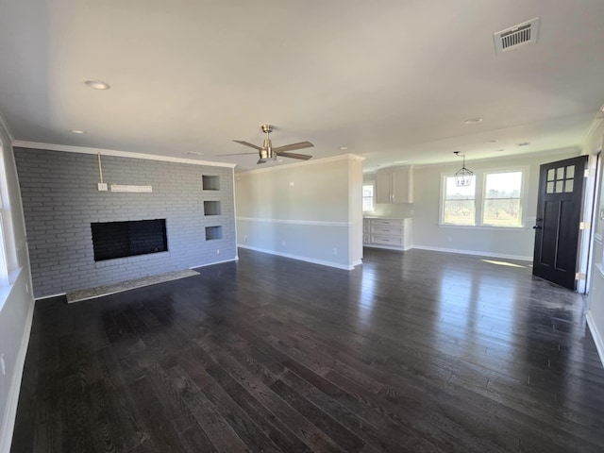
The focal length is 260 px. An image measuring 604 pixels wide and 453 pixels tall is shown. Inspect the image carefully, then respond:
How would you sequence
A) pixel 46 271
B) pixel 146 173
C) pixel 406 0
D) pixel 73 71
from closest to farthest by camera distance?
pixel 406 0, pixel 73 71, pixel 46 271, pixel 146 173

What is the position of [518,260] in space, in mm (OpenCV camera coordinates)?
(5074, 807, 6059)

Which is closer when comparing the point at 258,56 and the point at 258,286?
the point at 258,56

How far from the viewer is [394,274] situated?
5.26 m

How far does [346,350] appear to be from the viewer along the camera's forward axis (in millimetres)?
2607

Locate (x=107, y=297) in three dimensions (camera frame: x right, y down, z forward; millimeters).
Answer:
(-3126, 1143, 4148)

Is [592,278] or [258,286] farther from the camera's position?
[258,286]

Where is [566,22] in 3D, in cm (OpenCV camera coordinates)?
(146, -112, 142)

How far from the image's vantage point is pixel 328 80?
208 centimetres

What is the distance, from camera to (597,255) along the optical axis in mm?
2922

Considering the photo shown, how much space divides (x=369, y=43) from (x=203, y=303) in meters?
3.73

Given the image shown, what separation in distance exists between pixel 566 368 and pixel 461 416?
1.34m

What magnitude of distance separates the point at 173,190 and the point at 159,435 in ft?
15.6

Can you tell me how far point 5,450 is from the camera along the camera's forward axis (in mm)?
1557

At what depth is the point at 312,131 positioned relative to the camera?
351cm

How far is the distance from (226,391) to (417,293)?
10.5 feet

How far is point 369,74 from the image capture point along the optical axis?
1.98 metres

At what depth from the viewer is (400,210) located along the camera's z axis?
26.7ft

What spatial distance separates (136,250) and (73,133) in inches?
99.4

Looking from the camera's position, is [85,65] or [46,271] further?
[46,271]

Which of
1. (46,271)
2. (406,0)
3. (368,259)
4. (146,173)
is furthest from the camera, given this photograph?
(368,259)

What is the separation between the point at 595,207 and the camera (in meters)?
3.44

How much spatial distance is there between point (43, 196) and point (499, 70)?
6041 millimetres
